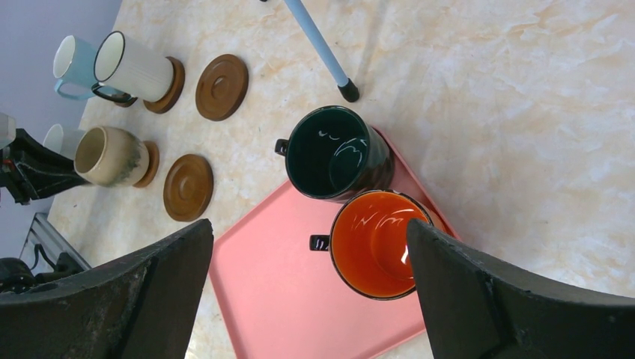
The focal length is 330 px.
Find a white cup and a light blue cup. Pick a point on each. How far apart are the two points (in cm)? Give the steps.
White cup: pixel (133, 69), depth: about 51.9 cm
Light blue cup: pixel (73, 63), depth: about 56.2 cm
Difference across the image: about 13.3 cm
Depth difference = 56.2 - 51.9 = 4.3 cm
Distance = sqrt(difference across the image^2 + depth difference^2) = sqrt(13.3^2 + 4.3^2) = 14.0 cm
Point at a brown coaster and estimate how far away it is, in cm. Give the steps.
Location: (223, 81)
Opposite edges: (211, 119), (232, 55)
Span in the image = sqrt((232 - 211)^2 + (119 - 55)^2) = 67 px
True span: about 10.6 cm
Distance = focal length * true span / span in the image = 330 * 10.6 / 67 = 52.2 cm
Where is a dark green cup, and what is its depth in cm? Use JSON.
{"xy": [336, 151], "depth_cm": 37.2}
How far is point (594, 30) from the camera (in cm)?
28.1
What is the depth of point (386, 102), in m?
0.371
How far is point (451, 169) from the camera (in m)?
0.323
